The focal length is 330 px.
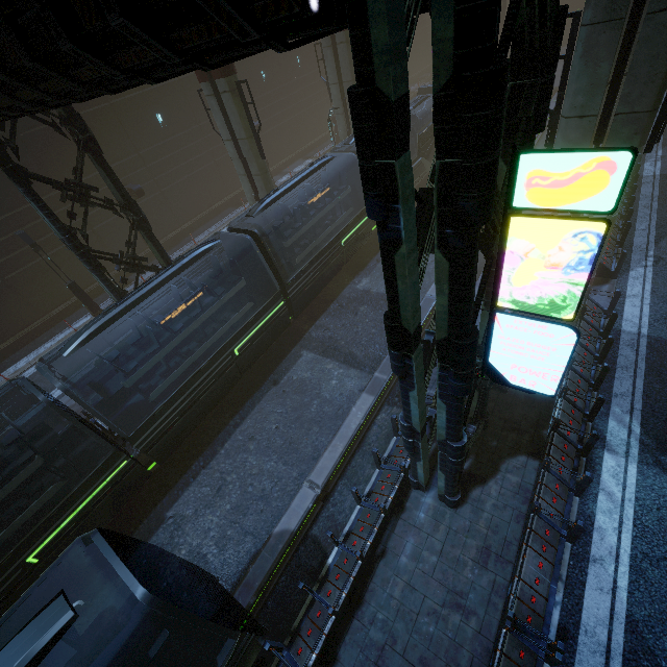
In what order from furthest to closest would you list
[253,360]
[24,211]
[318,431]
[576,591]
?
[24,211] > [253,360] > [318,431] > [576,591]

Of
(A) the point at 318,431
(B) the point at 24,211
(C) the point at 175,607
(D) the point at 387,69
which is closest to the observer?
(D) the point at 387,69

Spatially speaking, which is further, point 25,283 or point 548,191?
point 25,283

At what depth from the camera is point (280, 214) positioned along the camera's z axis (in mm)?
16047

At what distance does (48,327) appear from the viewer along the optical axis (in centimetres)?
2122

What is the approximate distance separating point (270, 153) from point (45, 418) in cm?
3039

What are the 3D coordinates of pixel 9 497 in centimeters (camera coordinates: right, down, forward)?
(-1036, 526, 1068)

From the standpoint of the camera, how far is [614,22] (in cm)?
802

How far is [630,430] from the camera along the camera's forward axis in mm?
9516

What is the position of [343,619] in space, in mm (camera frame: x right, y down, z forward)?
(236, 6826, 7957)

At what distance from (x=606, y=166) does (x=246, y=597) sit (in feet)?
37.8

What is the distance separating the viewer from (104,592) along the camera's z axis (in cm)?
1058

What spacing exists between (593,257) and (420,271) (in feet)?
7.99

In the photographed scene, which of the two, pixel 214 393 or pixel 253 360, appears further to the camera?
pixel 253 360

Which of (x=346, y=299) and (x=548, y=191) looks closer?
(x=548, y=191)

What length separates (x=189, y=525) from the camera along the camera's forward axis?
11477mm

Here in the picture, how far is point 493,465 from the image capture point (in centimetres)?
967

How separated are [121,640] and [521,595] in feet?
25.9

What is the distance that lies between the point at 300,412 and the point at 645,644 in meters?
10.8

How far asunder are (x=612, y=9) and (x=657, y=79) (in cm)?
201

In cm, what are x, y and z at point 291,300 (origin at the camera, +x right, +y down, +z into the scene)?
(-197, -153, 1559)

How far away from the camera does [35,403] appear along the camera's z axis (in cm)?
1617

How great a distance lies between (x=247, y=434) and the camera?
535 inches
